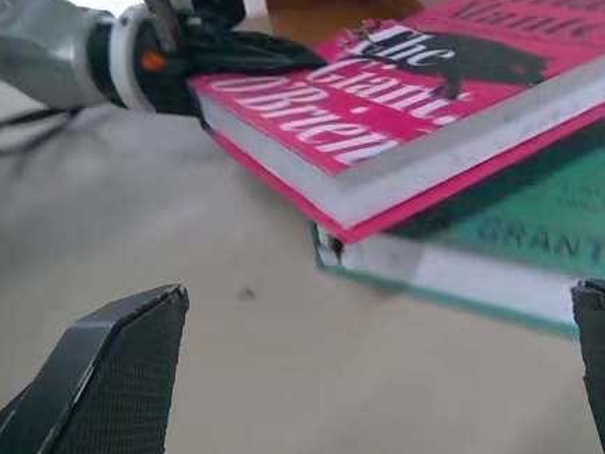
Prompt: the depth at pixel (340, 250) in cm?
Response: The camera sees pixel (340, 250) at a depth of 27 cm.

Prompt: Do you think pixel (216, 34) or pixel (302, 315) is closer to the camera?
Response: In this photo, of pixel (216, 34) and pixel (302, 315), the one closer to the camera is pixel (302, 315).

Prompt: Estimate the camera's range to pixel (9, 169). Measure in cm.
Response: From where the picture was taken, pixel (9, 169) is about 43 cm away.

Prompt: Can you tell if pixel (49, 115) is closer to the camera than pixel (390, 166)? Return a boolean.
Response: False

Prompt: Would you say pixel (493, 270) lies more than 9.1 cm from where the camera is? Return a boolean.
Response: True

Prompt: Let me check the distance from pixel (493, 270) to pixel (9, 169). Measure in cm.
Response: The distance separating pixel (493, 270) and pixel (9, 169) is roughly 37 cm.

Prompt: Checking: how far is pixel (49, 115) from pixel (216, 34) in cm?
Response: Pixel (49, 115) and pixel (216, 34) are 23 cm apart.

